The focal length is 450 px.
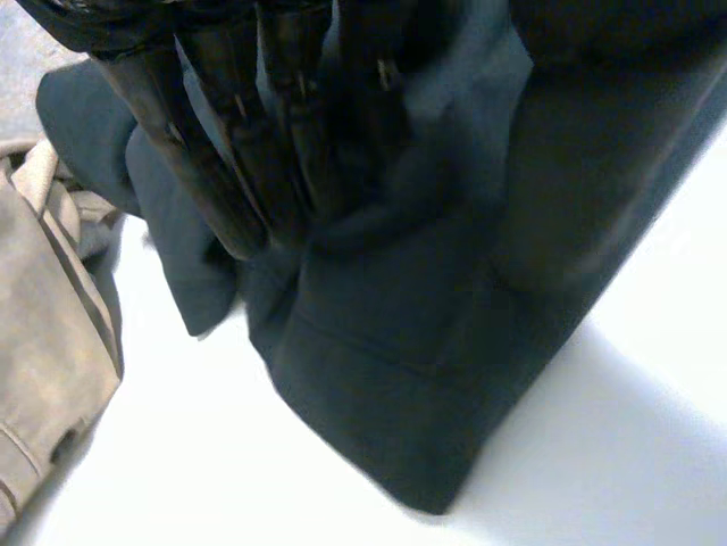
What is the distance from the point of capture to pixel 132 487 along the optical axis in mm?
196

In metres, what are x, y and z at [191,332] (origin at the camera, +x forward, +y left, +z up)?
(0.233, 0.091, -0.029)

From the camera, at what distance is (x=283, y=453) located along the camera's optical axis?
0.178 metres

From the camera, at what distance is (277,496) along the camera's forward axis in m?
0.169

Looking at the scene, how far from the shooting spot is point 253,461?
180 mm

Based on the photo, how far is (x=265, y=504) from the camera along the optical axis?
0.169 m

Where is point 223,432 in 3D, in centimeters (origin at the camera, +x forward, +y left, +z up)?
(19.4, 6.2, -6.8)

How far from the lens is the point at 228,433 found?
0.630 feet

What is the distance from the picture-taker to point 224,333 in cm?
22.8

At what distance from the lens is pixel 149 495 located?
19.0cm

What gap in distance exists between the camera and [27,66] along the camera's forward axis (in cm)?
49.5

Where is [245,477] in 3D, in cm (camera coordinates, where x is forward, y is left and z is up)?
(17.8, 4.8, -8.0)
